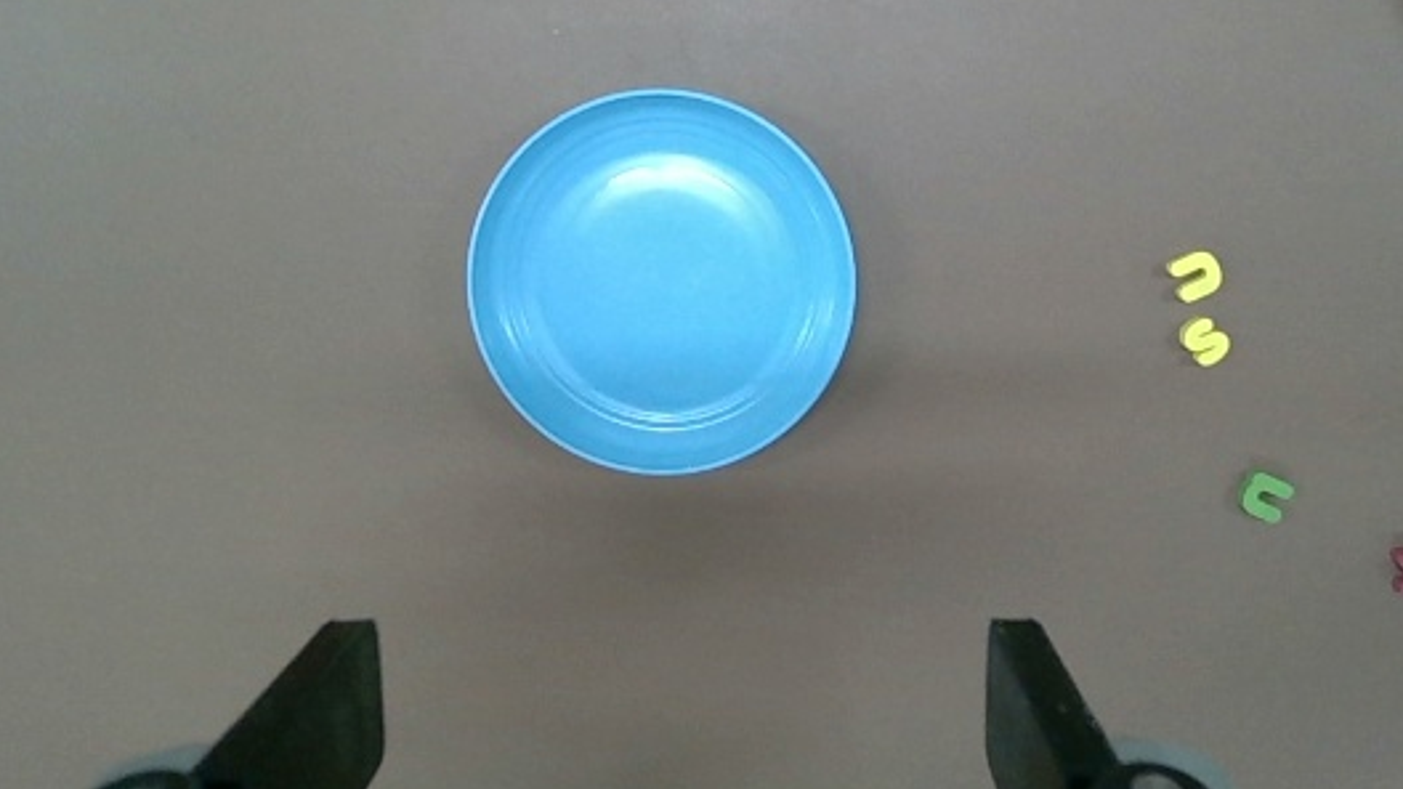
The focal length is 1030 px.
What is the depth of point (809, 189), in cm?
52.3
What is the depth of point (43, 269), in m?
0.552
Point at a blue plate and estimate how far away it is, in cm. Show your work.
Pixel: (665, 261)
Edge pixels: (468, 282), (854, 282)
Size in the image = 854 - 468 = 386 px
Real size ≈ 19.7 cm
Depth = focal length * real size / size in the image = 1030 * 19.7 / 386 = 52.6 cm
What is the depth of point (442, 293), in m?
0.550
